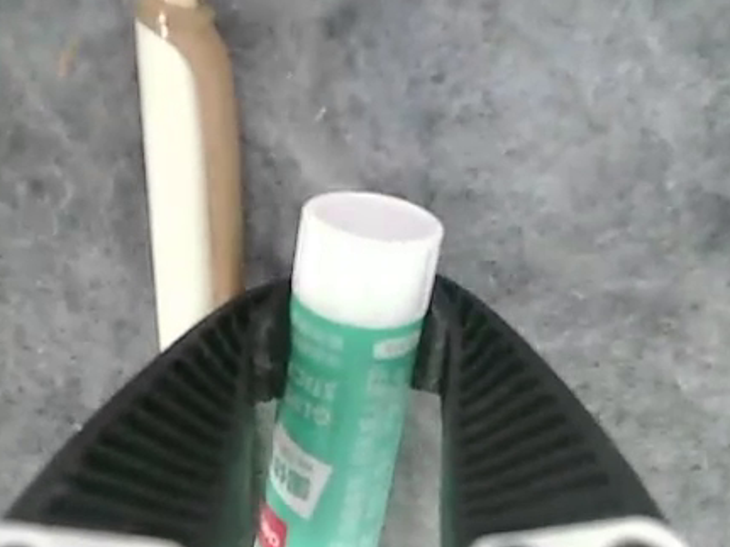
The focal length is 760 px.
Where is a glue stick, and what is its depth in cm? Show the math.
Pixel: (349, 427)
Edge pixels: (287, 385), (408, 401)
Size in the image = sqrt((408 - 287)^2 + (401 - 385)^2) = 122 px
Real size: about 1.9 cm
Distance = focal length * real size / size in the image = 760 * 1.9 / 122 = 11.8 cm
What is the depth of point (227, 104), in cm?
11.5
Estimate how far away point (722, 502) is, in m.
0.14
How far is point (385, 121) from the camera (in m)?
0.12
